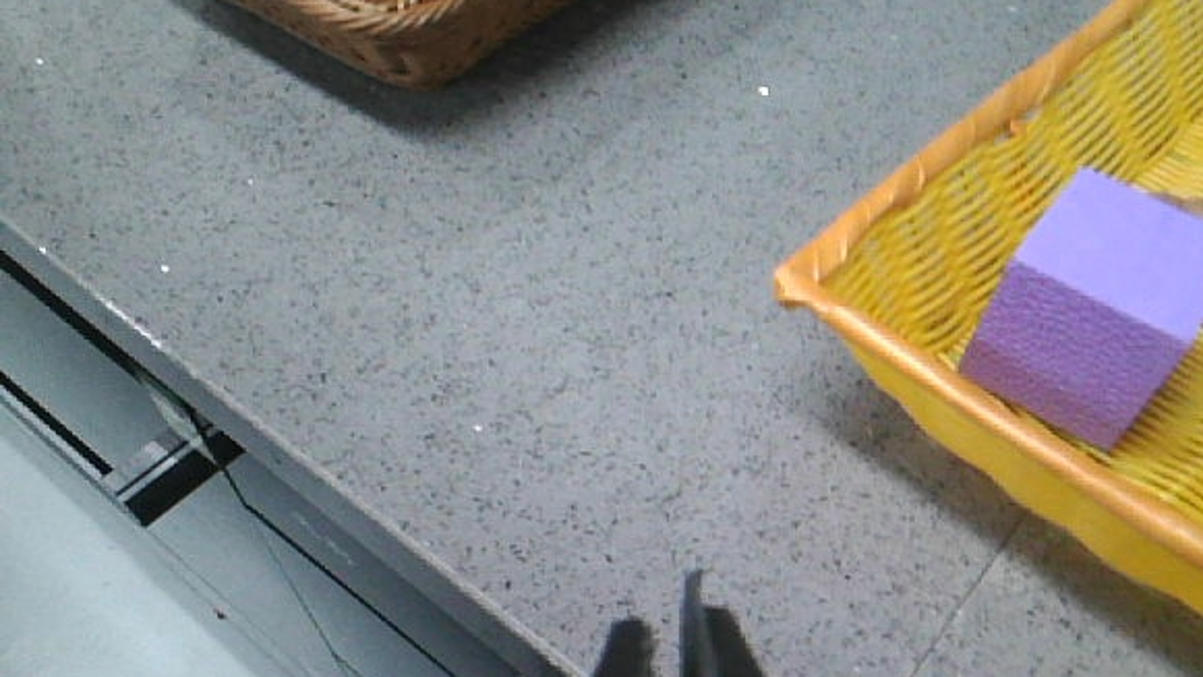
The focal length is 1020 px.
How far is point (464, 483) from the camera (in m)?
0.367
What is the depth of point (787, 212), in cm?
45.5
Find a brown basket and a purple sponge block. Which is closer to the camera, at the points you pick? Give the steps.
Brown basket: pixel (406, 34), depth ≈ 43.6 cm
Purple sponge block: pixel (1110, 284), depth ≈ 32.2 cm
Compare the depths: 32.2 < 43.6
Answer: purple sponge block
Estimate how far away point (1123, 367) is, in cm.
32.7
